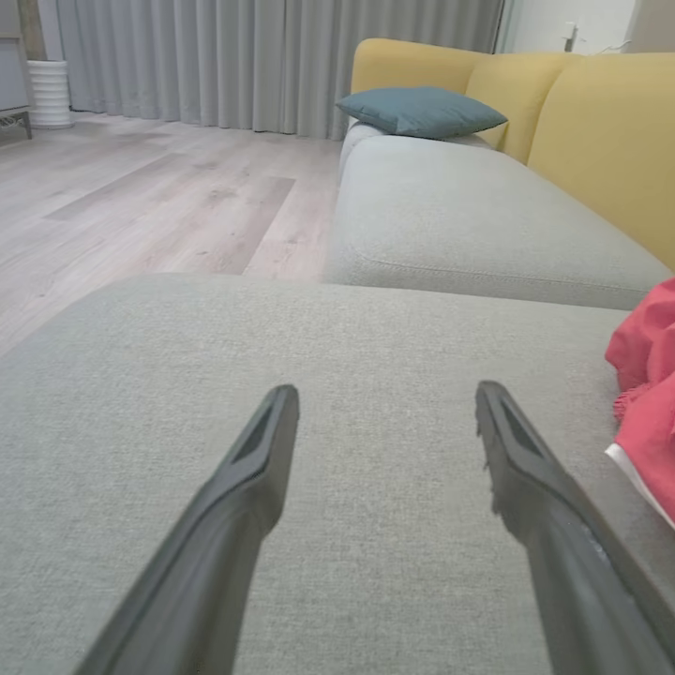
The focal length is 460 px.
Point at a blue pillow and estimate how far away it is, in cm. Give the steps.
Location: (407, 111)
Endpoints: (346, 112), (499, 112)
Apparent span = 499 - 346 = 153 px
Real span: about 57.0 cm
Distance from the camera = focal length * real span / apparent span = 460 * 57.0 / 153 = 171.4 cm
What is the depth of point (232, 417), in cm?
27.5
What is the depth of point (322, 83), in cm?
329.2
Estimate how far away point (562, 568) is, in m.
0.066
